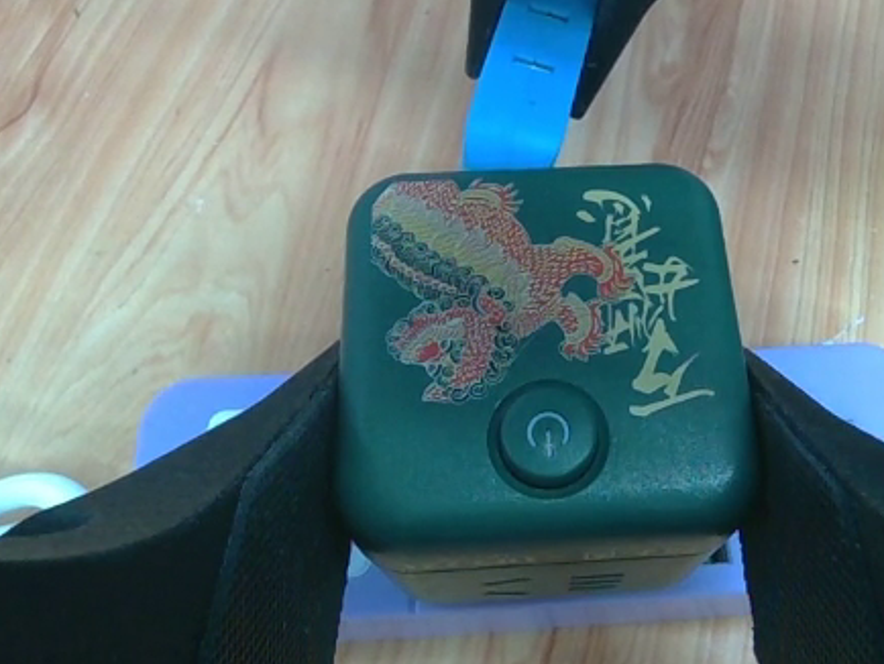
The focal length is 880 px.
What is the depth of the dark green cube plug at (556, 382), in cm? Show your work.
Actual size ≈ 5.4 cm
Edge pixels: (341, 392), (744, 375)
Size in pixels = √((744 - 341)² + (392 - 375)²) = 403 px
Distance from the camera = focal length × actual size / size in pixels = 880 × 5.4 / 403 = 11.8 cm
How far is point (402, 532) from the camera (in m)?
0.11
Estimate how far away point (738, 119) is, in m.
0.25
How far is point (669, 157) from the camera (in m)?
0.24
